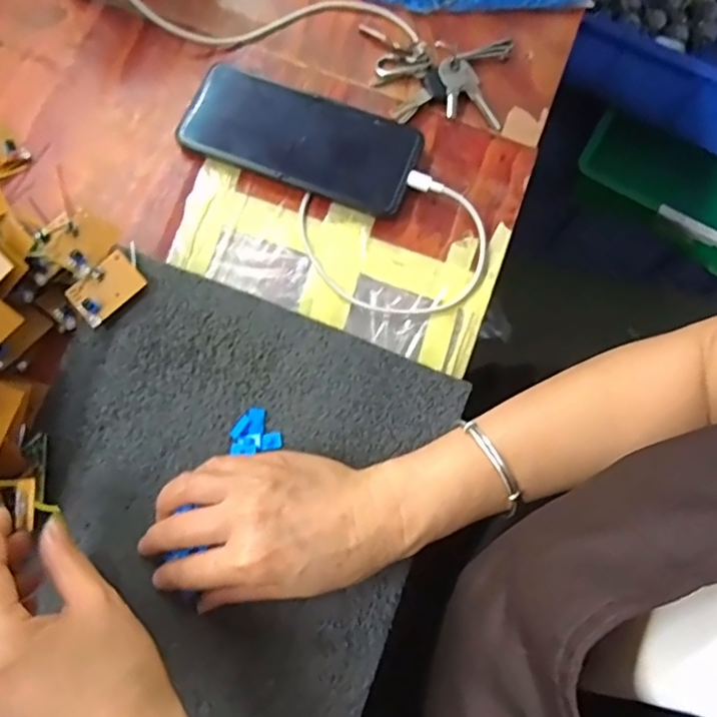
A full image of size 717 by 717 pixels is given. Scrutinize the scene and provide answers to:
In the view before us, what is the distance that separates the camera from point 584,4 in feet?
1.627

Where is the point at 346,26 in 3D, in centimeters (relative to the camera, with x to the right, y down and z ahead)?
(-1.0, -27.7, 48.7)

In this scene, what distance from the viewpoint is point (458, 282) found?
1.384ft

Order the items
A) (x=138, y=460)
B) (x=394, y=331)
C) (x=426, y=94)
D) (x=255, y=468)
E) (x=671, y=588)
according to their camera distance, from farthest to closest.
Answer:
(x=426, y=94), (x=394, y=331), (x=138, y=460), (x=255, y=468), (x=671, y=588)

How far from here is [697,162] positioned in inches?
34.88

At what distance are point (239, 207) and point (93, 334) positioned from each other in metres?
0.138

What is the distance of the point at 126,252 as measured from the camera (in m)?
0.384

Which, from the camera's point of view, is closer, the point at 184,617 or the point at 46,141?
the point at 184,617

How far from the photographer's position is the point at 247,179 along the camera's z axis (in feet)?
1.446

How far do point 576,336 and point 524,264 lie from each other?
0.692ft

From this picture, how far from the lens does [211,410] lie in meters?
0.373

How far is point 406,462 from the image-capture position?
1.119 feet

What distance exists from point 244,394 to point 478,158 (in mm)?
256

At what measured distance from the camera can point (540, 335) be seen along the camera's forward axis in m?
1.287

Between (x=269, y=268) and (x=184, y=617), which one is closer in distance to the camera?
(x=184, y=617)

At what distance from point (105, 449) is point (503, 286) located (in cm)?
101.2

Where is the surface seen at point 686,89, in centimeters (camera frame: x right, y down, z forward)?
(45.0, -36.9, 80.3)

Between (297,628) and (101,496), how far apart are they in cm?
14.5

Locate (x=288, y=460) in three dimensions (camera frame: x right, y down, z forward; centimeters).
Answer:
(-4.0, 5.9, 33.8)

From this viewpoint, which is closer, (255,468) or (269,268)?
(255,468)

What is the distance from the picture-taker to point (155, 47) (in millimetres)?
469

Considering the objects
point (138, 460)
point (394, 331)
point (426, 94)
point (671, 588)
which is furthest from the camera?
point (426, 94)

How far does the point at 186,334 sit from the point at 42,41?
297 mm
